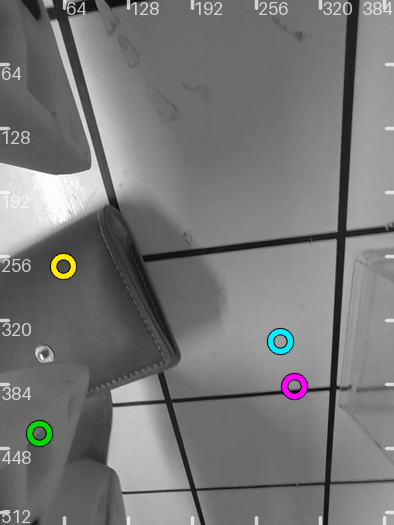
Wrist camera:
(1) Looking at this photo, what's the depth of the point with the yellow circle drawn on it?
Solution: About 13.5cm.
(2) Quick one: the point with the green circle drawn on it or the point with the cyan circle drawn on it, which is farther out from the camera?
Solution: The point with the cyan circle drawn on it.
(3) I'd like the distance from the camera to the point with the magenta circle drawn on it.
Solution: About 19.6cm.
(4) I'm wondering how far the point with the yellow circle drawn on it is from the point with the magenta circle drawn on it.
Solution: About 14.7cm.
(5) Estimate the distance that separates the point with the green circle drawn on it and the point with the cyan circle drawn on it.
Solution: About 13.8cm.
